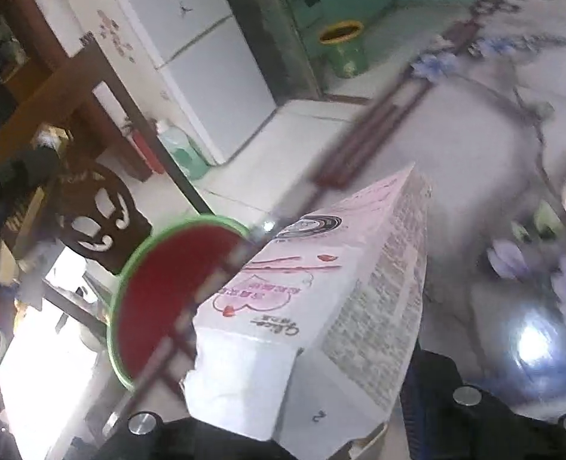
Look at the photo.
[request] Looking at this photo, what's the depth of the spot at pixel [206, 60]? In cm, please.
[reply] Roughly 154.4 centimetres.
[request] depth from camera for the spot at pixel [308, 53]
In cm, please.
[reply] Roughly 172.3 centimetres.
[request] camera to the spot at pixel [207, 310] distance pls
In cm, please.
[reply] Roughly 8.2 centimetres.
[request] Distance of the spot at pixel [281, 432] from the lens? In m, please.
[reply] Roughly 0.065 metres.
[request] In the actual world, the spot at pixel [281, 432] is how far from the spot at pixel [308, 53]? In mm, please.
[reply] Roughly 1906 millimetres.
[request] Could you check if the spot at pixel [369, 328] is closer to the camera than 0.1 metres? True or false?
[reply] True.
